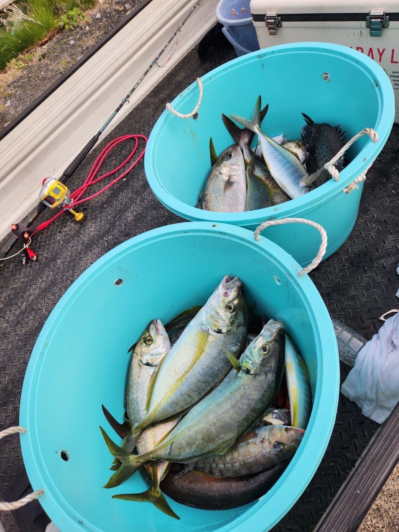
<question>Which is the far one, the fishing reel at (57, 196) or the silver fish at (138, 410)?</question>
<answer>fishing reel</answer>
<question>Give me a length estimate for the fishing reel at (57, 196). (Unit: inches) Number only.</question>
<answer>5.8</answer>
